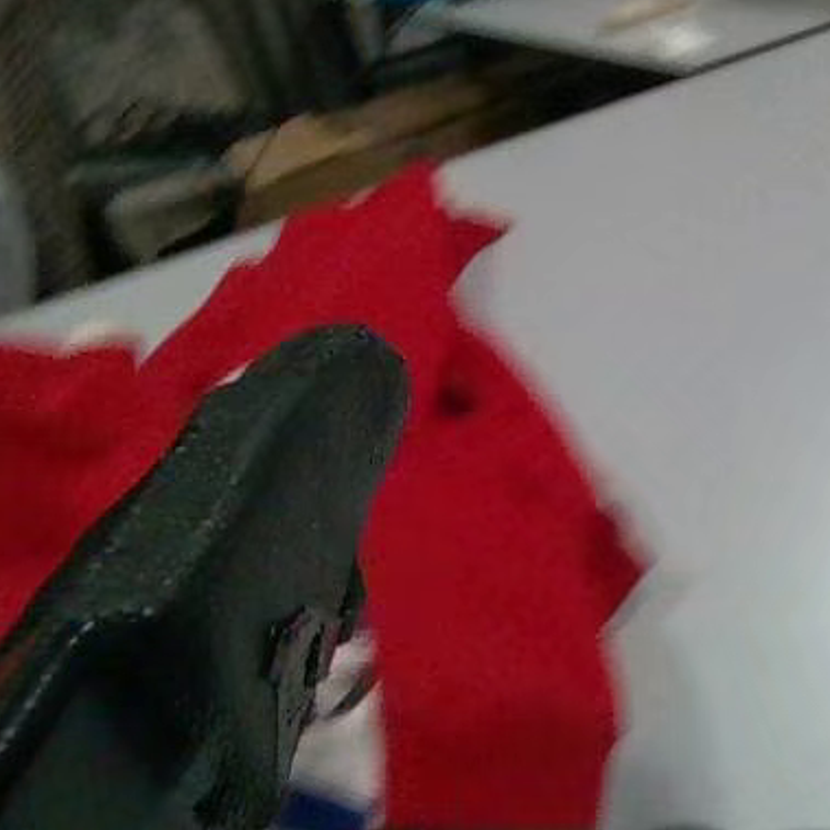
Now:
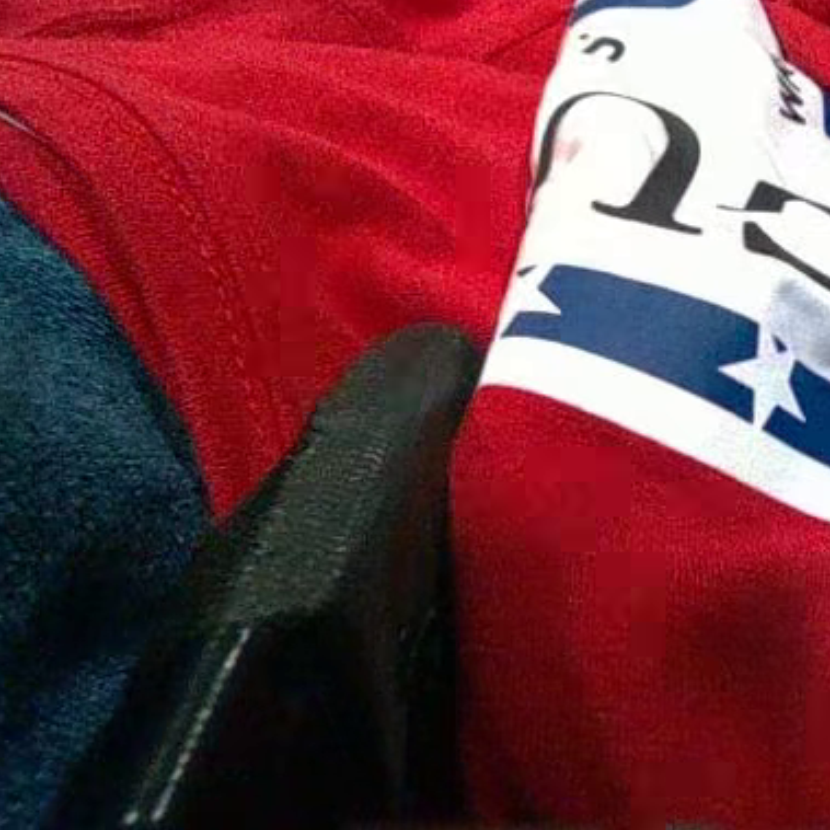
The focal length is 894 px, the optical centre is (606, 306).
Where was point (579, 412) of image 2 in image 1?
out of view
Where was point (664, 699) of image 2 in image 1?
out of view
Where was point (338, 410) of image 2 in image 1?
on the gripper
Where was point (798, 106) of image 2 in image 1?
hidden
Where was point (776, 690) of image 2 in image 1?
out of view
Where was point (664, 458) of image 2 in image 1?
out of view
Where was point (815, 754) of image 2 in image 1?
out of view
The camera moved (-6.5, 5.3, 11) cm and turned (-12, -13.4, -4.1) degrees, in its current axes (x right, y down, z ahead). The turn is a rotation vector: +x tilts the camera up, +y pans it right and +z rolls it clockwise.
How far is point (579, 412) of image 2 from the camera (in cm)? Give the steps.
Match in image 1: out of view, so can't triangulate
Depth ~ 8.1 cm
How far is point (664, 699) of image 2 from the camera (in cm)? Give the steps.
Match in image 1: out of view, so can't triangulate
Depth ~ 7.5 cm
